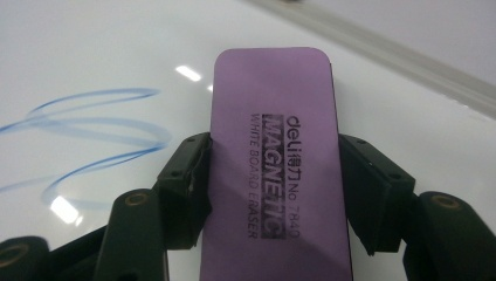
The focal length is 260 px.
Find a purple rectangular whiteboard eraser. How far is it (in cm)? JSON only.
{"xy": [276, 228], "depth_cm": 8.1}
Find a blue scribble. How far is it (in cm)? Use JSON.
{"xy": [47, 118], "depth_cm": 13.7}
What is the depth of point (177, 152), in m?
0.082
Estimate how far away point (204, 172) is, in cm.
8.2
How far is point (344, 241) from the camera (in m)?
0.079
